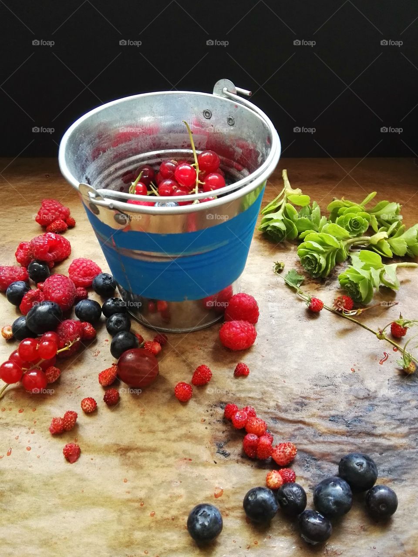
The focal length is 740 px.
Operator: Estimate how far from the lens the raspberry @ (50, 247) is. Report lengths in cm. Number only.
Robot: 36.5
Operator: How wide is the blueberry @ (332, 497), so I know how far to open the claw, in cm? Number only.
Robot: 1.4
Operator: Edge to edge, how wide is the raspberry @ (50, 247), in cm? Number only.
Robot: 2.0
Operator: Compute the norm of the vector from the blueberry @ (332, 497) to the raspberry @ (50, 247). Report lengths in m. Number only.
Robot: 0.183
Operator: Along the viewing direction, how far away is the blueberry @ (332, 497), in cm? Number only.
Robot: 27.0
